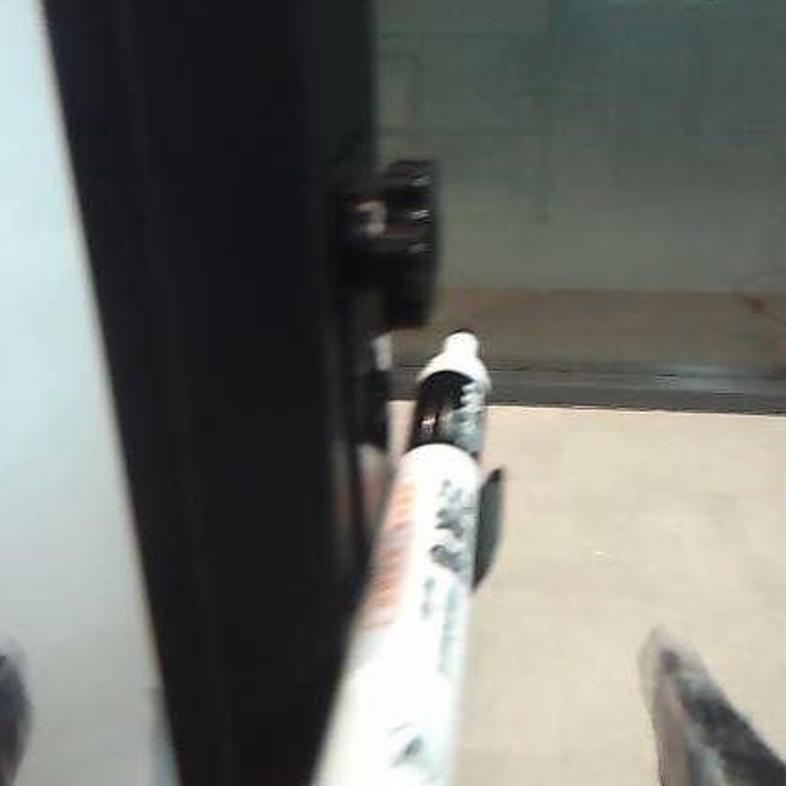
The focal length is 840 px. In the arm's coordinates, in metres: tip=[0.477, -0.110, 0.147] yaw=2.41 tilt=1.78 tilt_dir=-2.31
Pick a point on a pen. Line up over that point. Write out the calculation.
Pen: pixel (423, 585)
Spot straight below the gripper: (338, 712)
Error right in the image ≈ 0.009 m
Error up in the image ≈ 0.018 m
Image right, in the arm's axes = (cos(yaw), sin(yaw)) = (cos(2.41), sin(2.41)) = (-0.744, 0.668)
Image up, in the arm's axes = (-sin(yaw), cos(yaw)) = (-0.668, -0.744)
Move = error right · image right + error up · image up = 0.009 · (-0.744, 0.668) + 0.018 · (-0.668, -0.744) = (-0.019, -0.007) m
Target = tip + move = (0.477, -0.110) + (-0.019, -0.007) = (0.458, -0.117) m
Length of the move = √((-0.019)² + (-0.007)²) = 0.02025 m
Lined up already (within 0.02 m)? 0.02025 ≥ 0.02, so no
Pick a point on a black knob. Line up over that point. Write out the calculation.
Black knob: pixel (395, 240)
Spot straight below the gripper: (338, 712)
Error right in the image ≈ 0.007 m
Error up in the image ≈ 0.021 m
Image right, in the arm's axes = (cos(yaw), sin(yaw)) = (cos(2.41), sin(2.41)) = (-0.744, 0.668)
Image up, in the arm's axes = (-sin(yaw), cos(yaw)) = (-0.668, -0.744)
Move = error right · image right + error up · image up = 0.007 · (-0.744, 0.668) + 0.021 · (-0.668, -0.744) = (-0.019, -0.011) m
Target = tip + move = (0.477, -0.110) + (-0.019, -0.011) = (0.458, -0.121) m
Length of the move = √((-0.019)² + (-0.011)²) = 0.022 m
Lined up already (within 0.02 m)? 0.022 ≥ 0.02, so no
